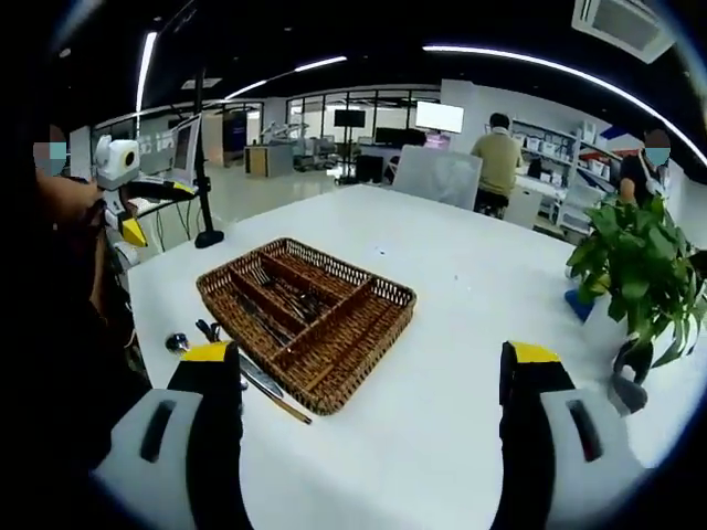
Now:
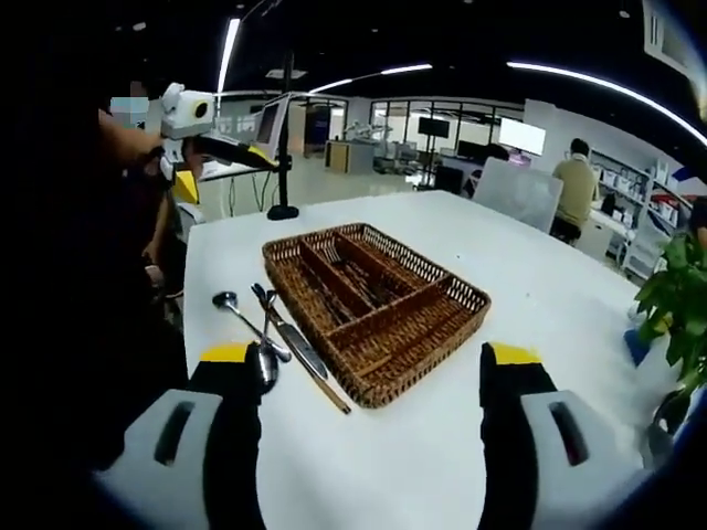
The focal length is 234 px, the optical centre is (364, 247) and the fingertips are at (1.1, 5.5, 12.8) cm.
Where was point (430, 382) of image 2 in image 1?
[372, 382]
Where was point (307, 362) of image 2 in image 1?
[262, 385]
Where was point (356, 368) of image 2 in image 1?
[304, 382]
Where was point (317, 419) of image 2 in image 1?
[286, 433]
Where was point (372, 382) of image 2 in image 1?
[321, 393]
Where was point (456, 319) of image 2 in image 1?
[387, 316]
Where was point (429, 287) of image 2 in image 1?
[354, 293]
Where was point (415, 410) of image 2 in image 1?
[364, 410]
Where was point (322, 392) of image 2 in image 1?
[282, 409]
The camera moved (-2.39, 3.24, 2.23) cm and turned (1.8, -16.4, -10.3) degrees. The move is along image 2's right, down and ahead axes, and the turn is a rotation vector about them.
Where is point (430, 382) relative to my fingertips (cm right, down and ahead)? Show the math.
Match in image 1: (372, 382)
Lens distortion: too large to triangulate
Depth ≈ 25.1 cm
Right of the camera ≈ 8.3 cm
Down from the camera ≈ 17.1 cm
Offset = (right, down, depth) - fingertips = (8.3, 17.1, 25.1) - (1.1, 5.5, 12.8) = (7.2, 11.6, 12.3) cm
Would closing now pinch that exact spot? no
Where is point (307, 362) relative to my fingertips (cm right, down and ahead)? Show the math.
Match in image 1: (262, 385)
Lens distortion: too large to triangulate
Depth ≈ 26.5 cm
Right of the camera ≈ -7.3 cm
Down from the camera ≈ 14.7 cm
Offset = (right, down, depth) - fingertips = (-7.3, 14.7, 26.5) - (1.1, 5.5, 12.8) = (-8.4, 9.2, 13.7) cm
Would closing now pinch that exact spot? no
